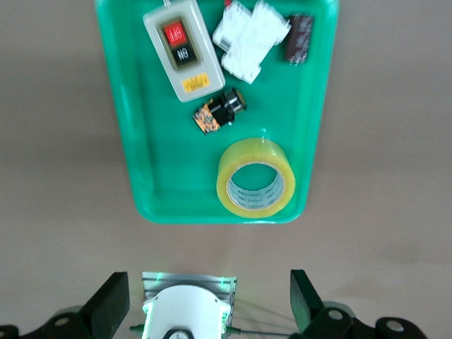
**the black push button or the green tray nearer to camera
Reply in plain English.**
Pretty sure it's the black push button.

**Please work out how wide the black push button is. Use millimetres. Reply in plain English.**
Around 22 mm across.

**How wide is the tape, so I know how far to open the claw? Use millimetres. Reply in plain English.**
Roughly 106 mm.

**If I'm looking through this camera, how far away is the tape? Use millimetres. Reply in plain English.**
Close to 414 mm.

